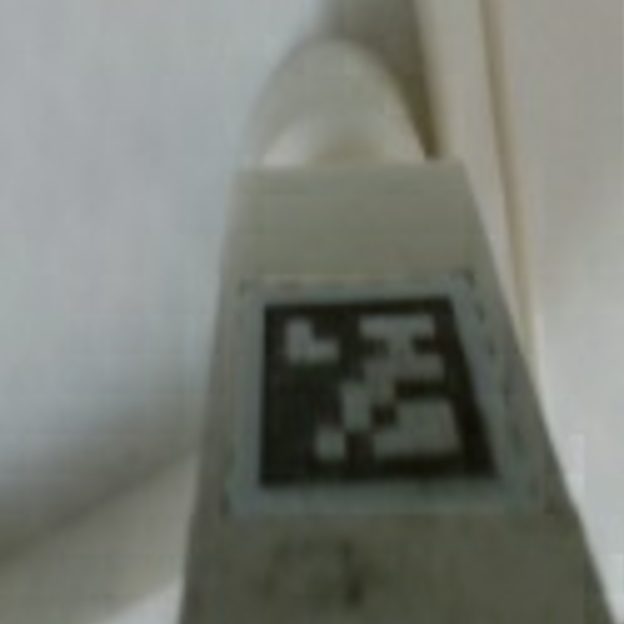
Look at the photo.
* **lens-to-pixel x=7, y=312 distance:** 141 mm
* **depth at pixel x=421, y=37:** 128 mm
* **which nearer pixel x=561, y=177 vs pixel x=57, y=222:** pixel x=561, y=177
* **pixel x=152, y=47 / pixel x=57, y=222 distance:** 25 mm
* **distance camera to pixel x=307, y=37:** 133 mm
